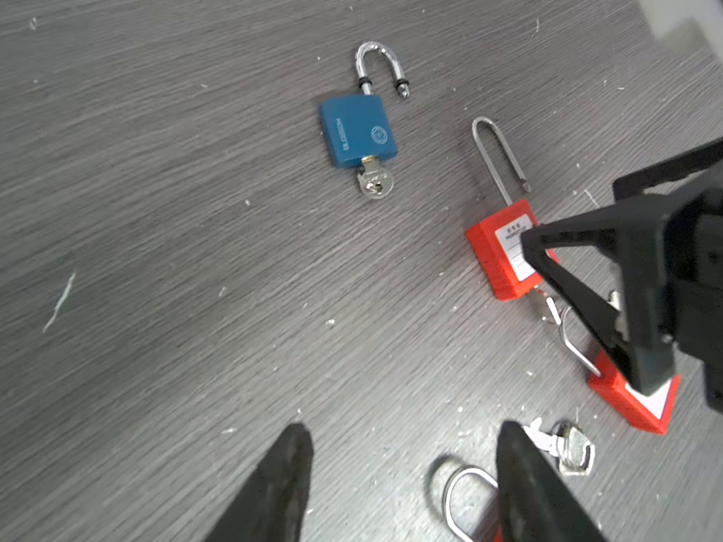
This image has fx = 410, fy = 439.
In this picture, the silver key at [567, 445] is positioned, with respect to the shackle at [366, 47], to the right.
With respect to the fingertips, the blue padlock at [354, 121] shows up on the left side of the frame.
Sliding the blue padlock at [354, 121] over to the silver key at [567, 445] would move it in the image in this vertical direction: down.
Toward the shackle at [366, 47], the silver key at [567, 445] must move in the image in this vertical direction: up.
